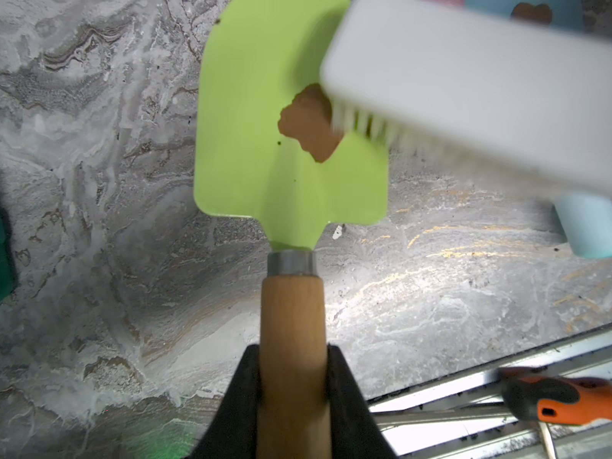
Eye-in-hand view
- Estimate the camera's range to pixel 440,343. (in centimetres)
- Roughly 20.1 cm.
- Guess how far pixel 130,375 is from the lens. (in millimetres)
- Approximately 216 mm.
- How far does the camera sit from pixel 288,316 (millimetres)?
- 81 mm from the camera.
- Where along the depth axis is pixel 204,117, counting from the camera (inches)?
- About 3.6 in from the camera.
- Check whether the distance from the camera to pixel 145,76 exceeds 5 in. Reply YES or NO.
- YES
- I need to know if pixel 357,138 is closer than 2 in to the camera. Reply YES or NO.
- NO
